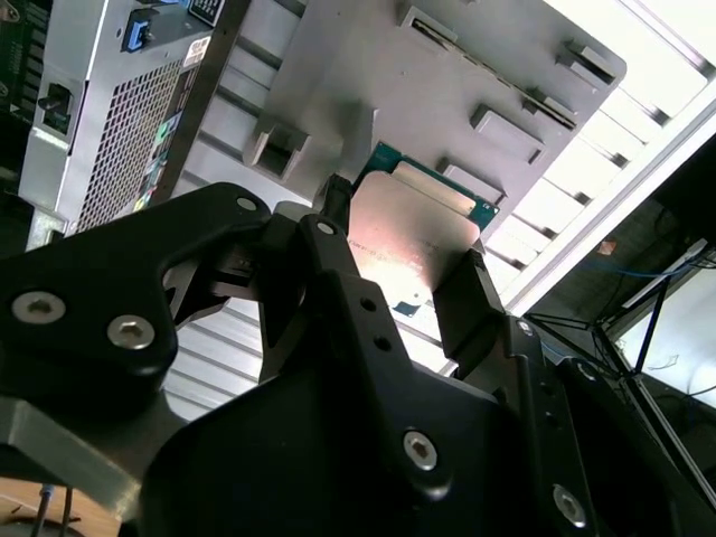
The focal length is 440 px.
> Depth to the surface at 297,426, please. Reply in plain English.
The depth is 6.7 centimeters.
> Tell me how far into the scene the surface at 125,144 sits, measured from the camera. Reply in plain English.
24.8 centimeters from the camera.
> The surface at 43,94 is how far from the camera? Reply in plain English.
Looks like 17.5 centimeters.
